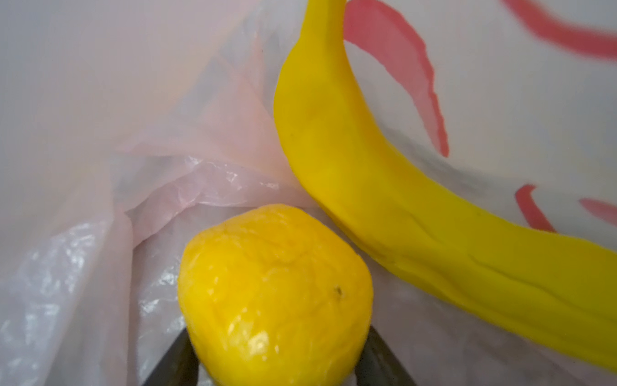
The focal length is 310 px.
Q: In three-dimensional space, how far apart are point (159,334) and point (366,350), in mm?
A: 79
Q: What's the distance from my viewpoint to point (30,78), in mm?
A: 152
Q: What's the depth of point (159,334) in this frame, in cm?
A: 11.7
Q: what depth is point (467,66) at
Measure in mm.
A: 155
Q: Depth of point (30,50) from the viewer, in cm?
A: 15.8
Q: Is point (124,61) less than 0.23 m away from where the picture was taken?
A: Yep
